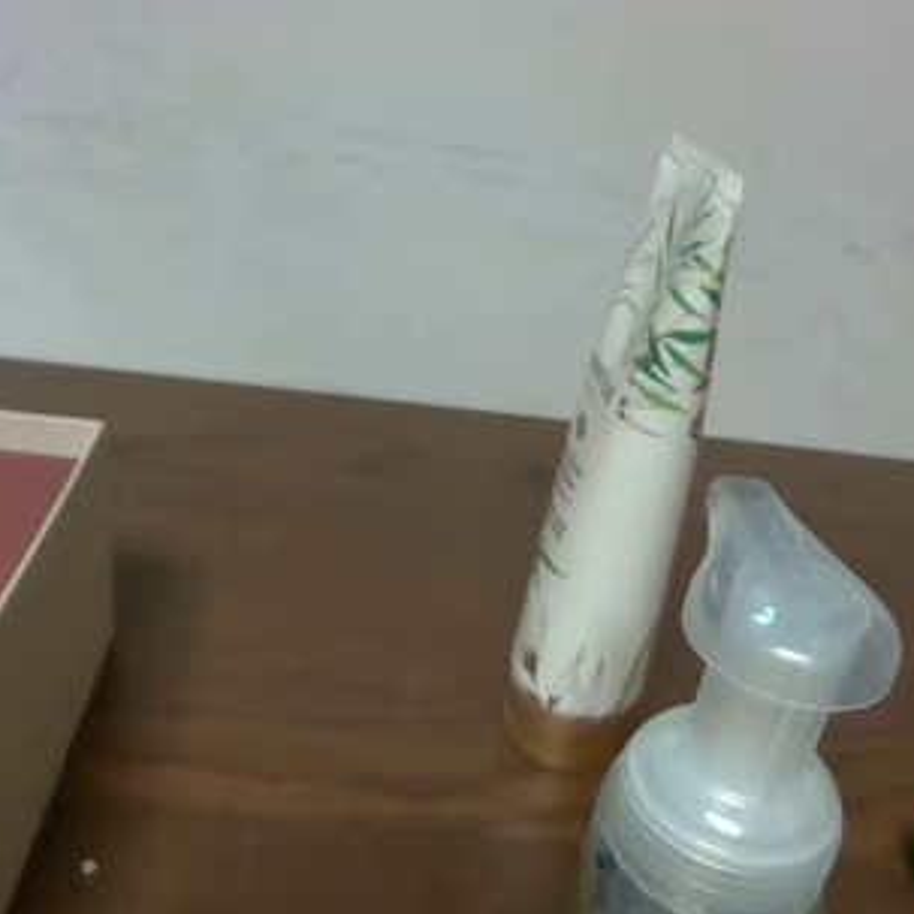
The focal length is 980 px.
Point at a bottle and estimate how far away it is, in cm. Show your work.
Pixel: (716, 812)
Opposite edges: (611, 773), (841, 833)
Size in pixels = sqrt((841 - 611)^2 + (833 - 773)^2) = 238 px
True size ≈ 4.2 cm
Depth = focal length * true size / size in pixels = 980 * 4.2 / 238 = 17.3 cm
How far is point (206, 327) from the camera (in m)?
0.588
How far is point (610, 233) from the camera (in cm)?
56.8
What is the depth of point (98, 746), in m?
0.332
